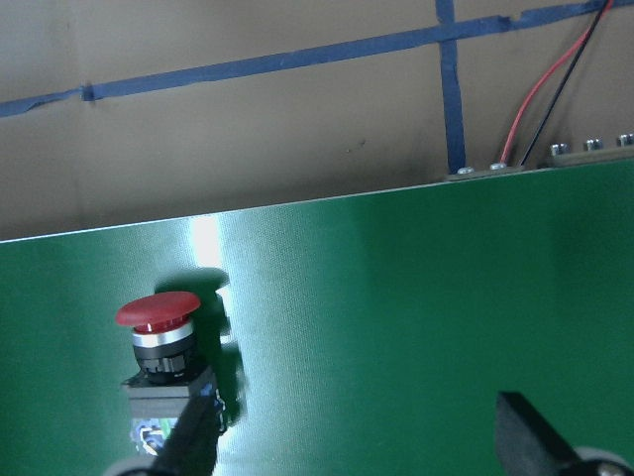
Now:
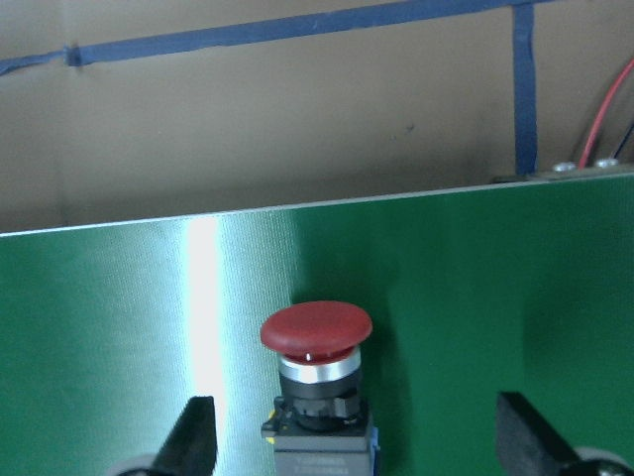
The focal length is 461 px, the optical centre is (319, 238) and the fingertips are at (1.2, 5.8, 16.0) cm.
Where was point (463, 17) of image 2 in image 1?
[400, 52]
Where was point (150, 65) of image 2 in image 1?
[149, 99]
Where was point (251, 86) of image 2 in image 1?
[231, 113]
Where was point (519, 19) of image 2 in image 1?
[445, 52]
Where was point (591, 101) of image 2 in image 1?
[507, 116]
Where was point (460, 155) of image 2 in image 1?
[404, 164]
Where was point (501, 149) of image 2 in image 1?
[437, 158]
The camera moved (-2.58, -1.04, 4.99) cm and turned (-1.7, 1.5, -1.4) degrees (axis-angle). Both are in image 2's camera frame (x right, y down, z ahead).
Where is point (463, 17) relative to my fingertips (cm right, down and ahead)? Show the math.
In image 1: (400, 52)
Lens distortion: small
Without the rotation = (400, 52) rotated by (1.7, -1.5, 1.4) degrees = (393, 39)
Disparity in x = 393 - 463 = -70 px
Pixels from centre = 393 - 319 = 74 px
Depth = (focal length · move right - pixels from centre · move ahead) / disparity = (461 · (-2.58) - 74 · 4.99) / (-70) = (-1189.38 - 369.26) / (-70) = -1558.64 / (-70) = 22.3 cm
Right of the camera = (x - centre x) · depth / focal length = (463 - 319) · 22.3 / 461 = 7.0 cm
Down from the camera = (y - centre y) · depth / focal length = (17 - 238) · 22.3 / 461 = -10.7 cm
From the fingertips = (right, down, depth) - fingertips = (7.0, -10.7, 22.3) - (1.2, 5.8, 16.0) = (5.8, -16.5, 6.3) cm
Between the fingers? no
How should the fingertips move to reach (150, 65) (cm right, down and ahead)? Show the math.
In image 1: (149, 99)
Lens distortion: small, but the point shifts too little to triangulate reliably
Estimated depth ≈ 25.2 cm
Right of the camera = (x - centre x) · depth / focal length = (150 - 319) · 25.2 / 461 = -9.2 cm
Down from the camera = (y - centre y) · depth / focal length = (65 - 238) · 25.2 / 461 = -9.5 cm
From the fingertips = (right, down, depth) - fingertips = (-9.2, -9.5, 25.2) - (1.2, 5.8, 16.0) = (-10.4, -15.3, 9.2) cm
Between the fingers? no
